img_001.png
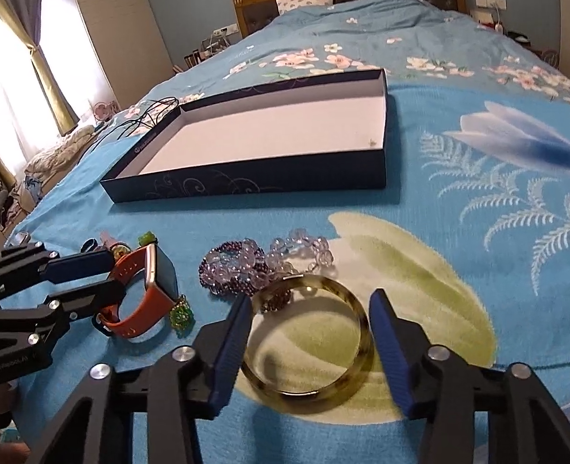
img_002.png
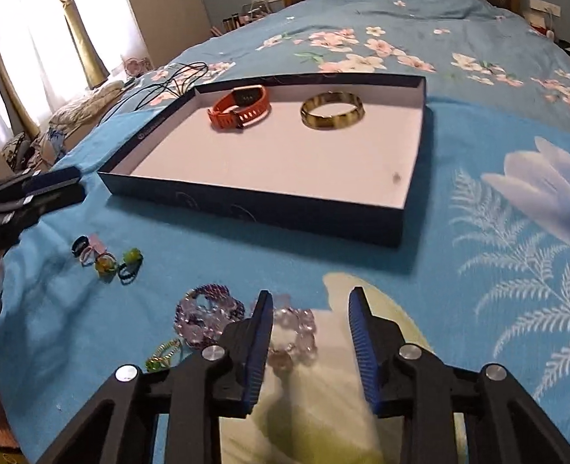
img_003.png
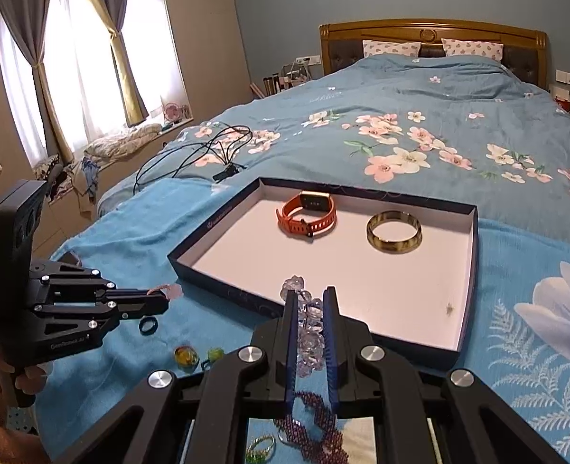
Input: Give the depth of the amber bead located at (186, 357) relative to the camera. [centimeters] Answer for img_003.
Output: 22.3
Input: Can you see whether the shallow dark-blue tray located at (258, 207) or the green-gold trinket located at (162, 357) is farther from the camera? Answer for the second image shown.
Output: shallow dark-blue tray
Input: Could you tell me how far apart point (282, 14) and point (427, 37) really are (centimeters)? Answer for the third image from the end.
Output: 125.5
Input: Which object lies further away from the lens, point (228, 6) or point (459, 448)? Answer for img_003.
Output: point (228, 6)
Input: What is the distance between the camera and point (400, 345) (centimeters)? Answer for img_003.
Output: 17.8
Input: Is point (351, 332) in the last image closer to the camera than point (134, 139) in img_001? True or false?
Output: True.
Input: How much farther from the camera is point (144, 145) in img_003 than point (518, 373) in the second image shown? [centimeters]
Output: 197.7
